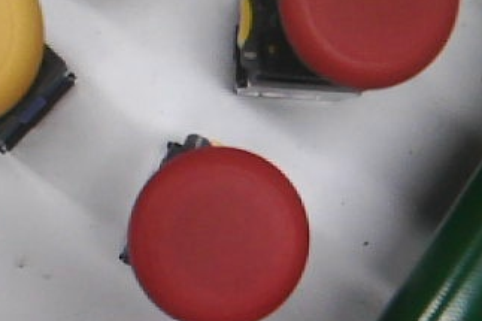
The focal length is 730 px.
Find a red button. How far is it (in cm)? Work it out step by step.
Pixel: (218, 238)
Opposite edges: (129, 238), (308, 238)
Apparent span = 308 − 129 = 179 px
Actual span ≈ 3.7 cm
Depth = focal length × actual span / apparent span = 730 × 3.7 / 179 = 15.1 cm
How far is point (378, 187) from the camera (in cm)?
23.1
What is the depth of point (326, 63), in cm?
15.2
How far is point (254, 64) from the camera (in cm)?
18.4
